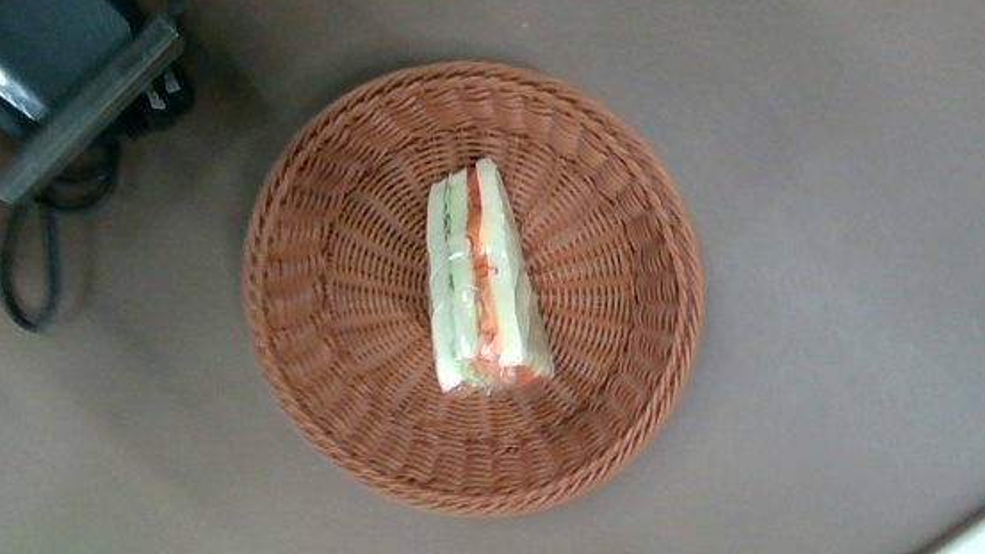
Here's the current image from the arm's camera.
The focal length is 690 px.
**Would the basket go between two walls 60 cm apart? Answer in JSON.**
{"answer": true}

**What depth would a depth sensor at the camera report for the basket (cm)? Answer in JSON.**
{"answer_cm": 47.3}

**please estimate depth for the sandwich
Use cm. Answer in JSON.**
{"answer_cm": 39.1}

